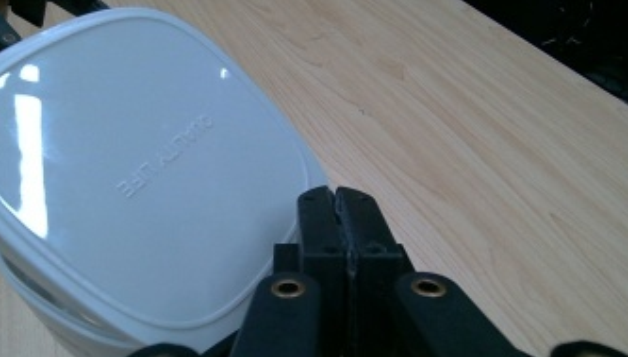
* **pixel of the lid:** (125, 174)
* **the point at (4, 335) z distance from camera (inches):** 8
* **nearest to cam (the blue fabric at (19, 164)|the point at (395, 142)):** no blue fabric in this image
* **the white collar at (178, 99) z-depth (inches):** white collar not found
